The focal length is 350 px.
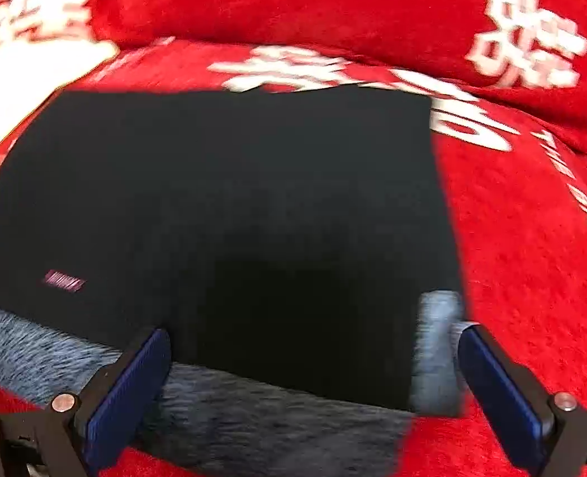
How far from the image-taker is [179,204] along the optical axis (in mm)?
151

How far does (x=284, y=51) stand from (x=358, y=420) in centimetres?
46.7

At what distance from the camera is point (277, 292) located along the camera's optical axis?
0.418 ft

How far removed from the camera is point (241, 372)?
11.0cm

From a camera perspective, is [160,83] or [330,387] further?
[160,83]

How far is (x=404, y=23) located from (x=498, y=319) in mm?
379

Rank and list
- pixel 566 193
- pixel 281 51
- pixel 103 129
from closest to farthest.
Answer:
pixel 103 129 → pixel 566 193 → pixel 281 51

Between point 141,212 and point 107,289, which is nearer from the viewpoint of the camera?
point 107,289

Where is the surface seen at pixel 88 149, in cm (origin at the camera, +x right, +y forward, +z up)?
(-12.4, 17.5, 5.2)

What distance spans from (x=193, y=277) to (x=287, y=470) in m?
0.079

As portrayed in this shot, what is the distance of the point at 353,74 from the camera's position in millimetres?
392

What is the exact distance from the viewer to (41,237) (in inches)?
5.44

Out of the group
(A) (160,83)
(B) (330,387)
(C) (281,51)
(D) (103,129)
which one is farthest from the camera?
(C) (281,51)

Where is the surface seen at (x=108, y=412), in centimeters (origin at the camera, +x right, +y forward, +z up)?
(-4.7, 6.9, -4.3)

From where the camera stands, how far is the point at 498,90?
0.395m

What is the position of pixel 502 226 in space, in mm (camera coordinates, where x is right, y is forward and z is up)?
(163, 234, 9)

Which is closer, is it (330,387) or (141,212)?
(330,387)

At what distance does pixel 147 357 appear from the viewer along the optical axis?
9.4 centimetres

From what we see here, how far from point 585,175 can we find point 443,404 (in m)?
0.446

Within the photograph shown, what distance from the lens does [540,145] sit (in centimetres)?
35.5

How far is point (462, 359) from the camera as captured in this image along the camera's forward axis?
0.333 ft

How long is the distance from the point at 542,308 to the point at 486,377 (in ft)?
0.514

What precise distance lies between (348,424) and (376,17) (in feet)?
1.477
